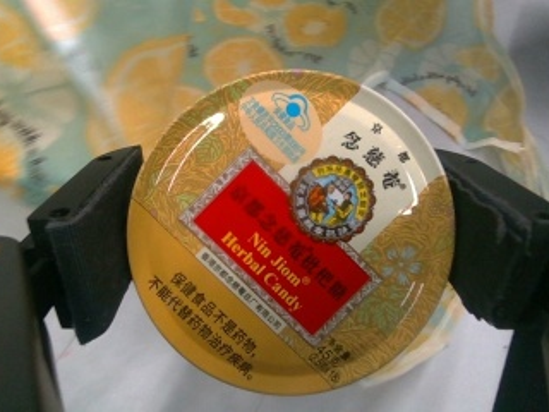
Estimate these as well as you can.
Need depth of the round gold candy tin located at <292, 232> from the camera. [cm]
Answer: 7.3 cm.
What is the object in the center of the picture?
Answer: It is a gold tin of Nin Jiom Herbal Candy.
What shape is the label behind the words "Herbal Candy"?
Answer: The red label is rectangular.
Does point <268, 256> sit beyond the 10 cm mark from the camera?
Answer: No.
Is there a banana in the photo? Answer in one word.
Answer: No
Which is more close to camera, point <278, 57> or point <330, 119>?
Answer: Point <330, 119>.
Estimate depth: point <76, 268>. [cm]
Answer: 6.5 cm.
